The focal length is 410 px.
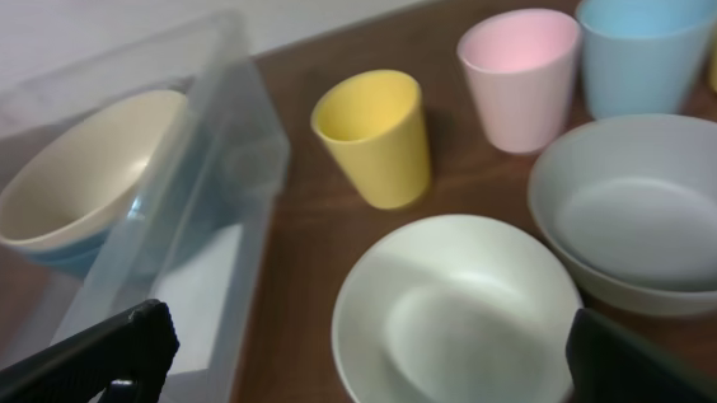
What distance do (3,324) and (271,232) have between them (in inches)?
10.53

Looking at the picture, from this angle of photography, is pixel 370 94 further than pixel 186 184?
Yes

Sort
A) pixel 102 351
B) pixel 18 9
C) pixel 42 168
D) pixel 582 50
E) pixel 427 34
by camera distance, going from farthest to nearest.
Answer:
pixel 18 9 > pixel 427 34 > pixel 42 168 > pixel 582 50 > pixel 102 351

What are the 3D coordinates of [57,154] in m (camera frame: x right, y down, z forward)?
(-0.255, -0.040, 0.351)

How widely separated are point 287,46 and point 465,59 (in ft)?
1.258

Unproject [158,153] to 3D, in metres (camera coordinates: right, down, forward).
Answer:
(-0.106, -0.026, 0.219)

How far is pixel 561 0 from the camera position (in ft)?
1.439

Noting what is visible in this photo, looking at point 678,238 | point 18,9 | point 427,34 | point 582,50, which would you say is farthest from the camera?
point 18,9

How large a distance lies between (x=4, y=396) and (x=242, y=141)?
272 millimetres

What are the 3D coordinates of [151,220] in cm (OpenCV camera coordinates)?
(-9.7, 0.9, 19.5)

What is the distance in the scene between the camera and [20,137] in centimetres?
40.0

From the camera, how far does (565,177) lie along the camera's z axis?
262mm

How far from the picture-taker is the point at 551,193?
0.841 feet

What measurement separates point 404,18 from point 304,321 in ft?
1.377

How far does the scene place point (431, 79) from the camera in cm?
42.1

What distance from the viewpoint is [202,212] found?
262mm

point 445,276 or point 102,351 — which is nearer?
point 102,351

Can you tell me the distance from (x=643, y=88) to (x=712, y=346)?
0.158 meters

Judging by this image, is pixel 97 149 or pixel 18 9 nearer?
pixel 97 149

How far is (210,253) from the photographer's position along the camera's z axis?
34.2cm

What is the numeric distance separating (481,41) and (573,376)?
254 mm

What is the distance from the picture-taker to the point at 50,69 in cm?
63.5

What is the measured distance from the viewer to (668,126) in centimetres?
23.6
